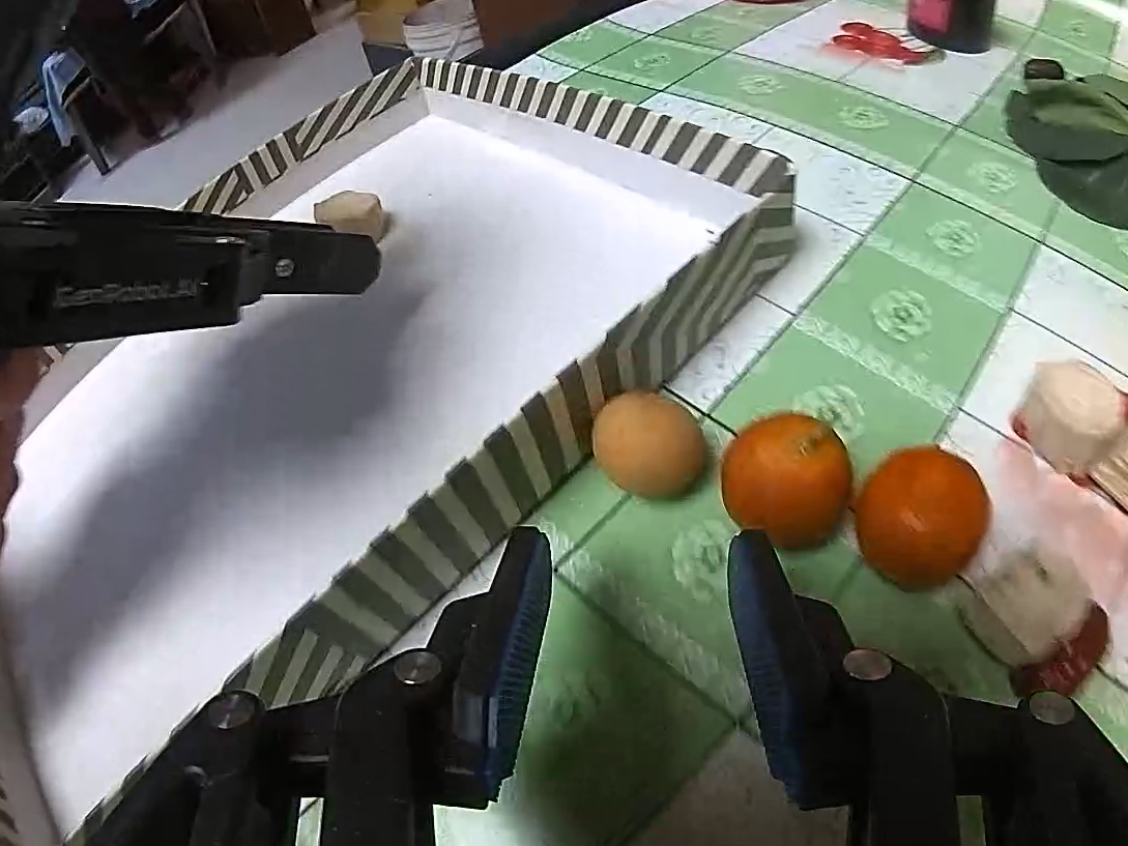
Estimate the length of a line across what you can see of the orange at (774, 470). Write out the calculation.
Real size ≈ 3.0 cm
Edge pixels: (727, 447), (845, 506)
Size in pixels = √((845 - 727)² + (506 - 447)²) = 132 px
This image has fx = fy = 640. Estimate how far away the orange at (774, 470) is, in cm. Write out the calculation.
Depth = focal length × real size / size in pixels = 640 × 3.0 / 132 = 14.5 cm
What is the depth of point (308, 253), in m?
0.156
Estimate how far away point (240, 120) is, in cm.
228.6
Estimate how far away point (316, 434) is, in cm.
18.5
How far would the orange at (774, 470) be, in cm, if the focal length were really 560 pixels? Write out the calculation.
Depth = focal length × real size / size in pixels = 560 × 3.0 / 132 = 12.7 cm
